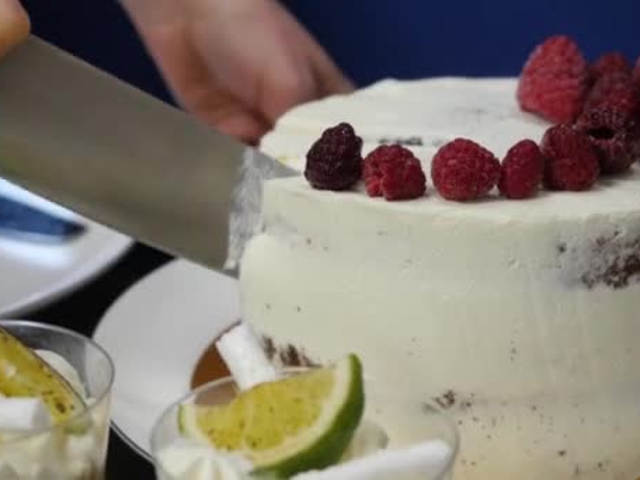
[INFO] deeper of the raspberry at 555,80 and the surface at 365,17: The surface at 365,17.
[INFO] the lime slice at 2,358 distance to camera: 450 millimetres.
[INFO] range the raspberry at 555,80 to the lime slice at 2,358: 201 millimetres.
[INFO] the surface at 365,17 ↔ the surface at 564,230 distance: 351 millimetres.
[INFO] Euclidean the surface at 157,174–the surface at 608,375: 142 millimetres.
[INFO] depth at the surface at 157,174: 523 millimetres.
